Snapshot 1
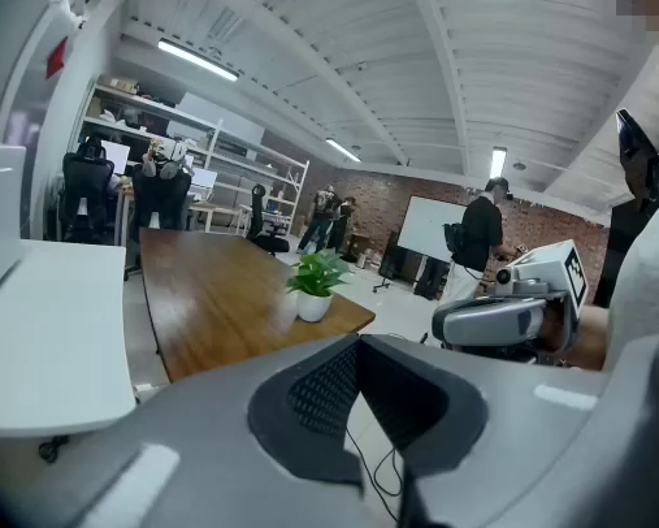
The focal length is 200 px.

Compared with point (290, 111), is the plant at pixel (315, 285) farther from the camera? no
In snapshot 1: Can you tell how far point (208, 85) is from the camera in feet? 7.7 ft
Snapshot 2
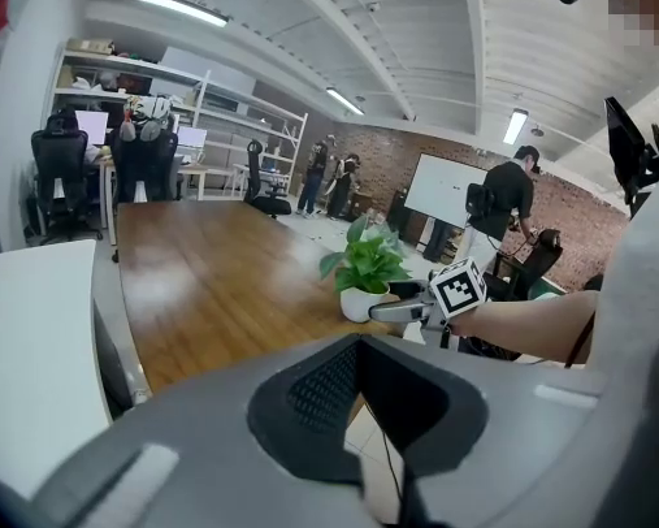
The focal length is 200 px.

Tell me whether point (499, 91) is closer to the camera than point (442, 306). no
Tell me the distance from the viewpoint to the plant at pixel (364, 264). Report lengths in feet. 1.1 ft
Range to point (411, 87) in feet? 7.9 ft
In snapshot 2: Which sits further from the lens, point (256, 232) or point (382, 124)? point (382, 124)
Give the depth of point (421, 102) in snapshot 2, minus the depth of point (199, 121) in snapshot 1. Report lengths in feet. 1.7 ft
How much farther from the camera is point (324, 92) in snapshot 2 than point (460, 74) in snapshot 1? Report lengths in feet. 7.2 ft
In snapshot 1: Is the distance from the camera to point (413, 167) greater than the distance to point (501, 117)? yes
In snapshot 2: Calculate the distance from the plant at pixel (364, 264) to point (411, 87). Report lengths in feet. 12.9 ft
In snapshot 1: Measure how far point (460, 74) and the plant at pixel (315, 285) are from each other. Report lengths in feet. 8.6 ft
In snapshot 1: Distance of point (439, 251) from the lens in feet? 8.8 ft
